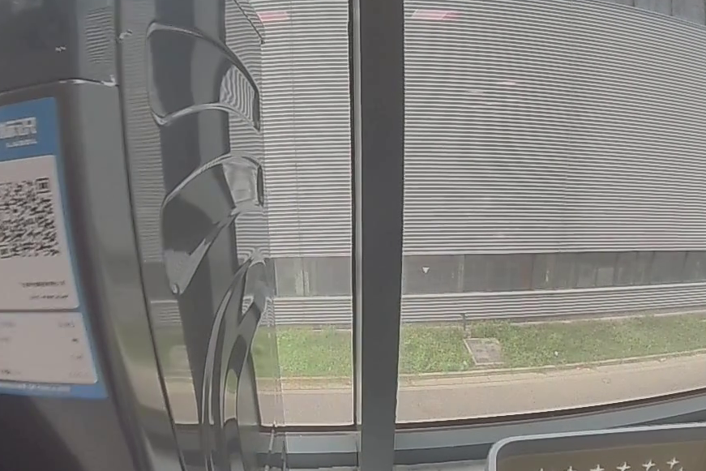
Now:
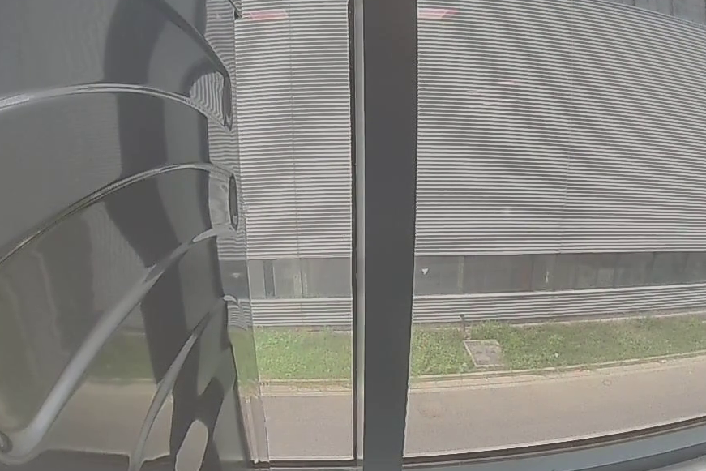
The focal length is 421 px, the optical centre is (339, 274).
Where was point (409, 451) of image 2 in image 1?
[402, 419]
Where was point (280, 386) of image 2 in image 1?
[287, 353]
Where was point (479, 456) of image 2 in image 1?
[467, 420]
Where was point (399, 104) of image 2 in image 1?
[391, 107]
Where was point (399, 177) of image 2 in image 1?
[391, 168]
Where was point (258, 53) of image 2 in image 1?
[270, 59]
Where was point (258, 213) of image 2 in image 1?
[269, 199]
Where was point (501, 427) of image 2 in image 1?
[487, 394]
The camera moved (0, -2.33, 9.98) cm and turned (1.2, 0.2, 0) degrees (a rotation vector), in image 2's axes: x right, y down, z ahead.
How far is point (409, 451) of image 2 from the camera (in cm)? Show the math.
Same point in image 1: (402, 419)
Lens distortion: too large to triangulate
Estimated depth ~ 83.3 cm
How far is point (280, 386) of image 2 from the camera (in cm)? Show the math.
Same point in image 1: (287, 353)
Lens distortion: small
With the camera's turn undone = (287, 353) rotated by (-1.2, -0.2, 0) degrees = (285, 362)
Disparity in y = 362 - 386 = -24 px
Pixels from centre = 362 - 274 = 88 px
Depth = (focal length * move down - pixels from centre * move ahead) / disparity = (421 * (-2.33) - 88 * 9.98) / (-24) = (-980.93 - 878.24) / (-24) = -1859.17 / (-24) = 77.5 cm
